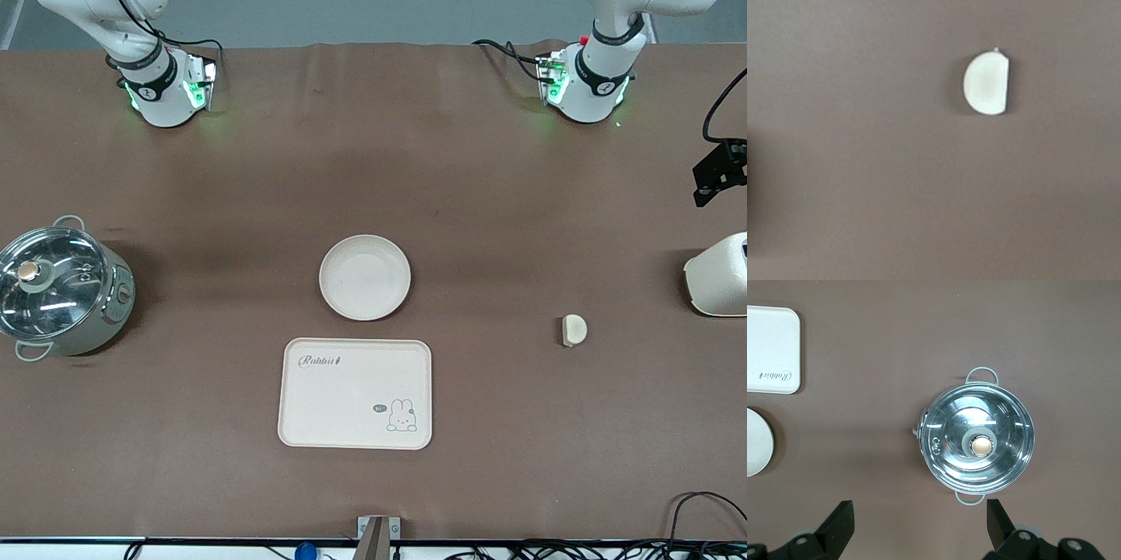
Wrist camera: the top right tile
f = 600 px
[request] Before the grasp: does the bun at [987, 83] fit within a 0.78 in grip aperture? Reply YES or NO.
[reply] NO
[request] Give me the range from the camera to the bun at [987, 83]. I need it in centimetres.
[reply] The camera is 59.7 cm from the bun at [987, 83].
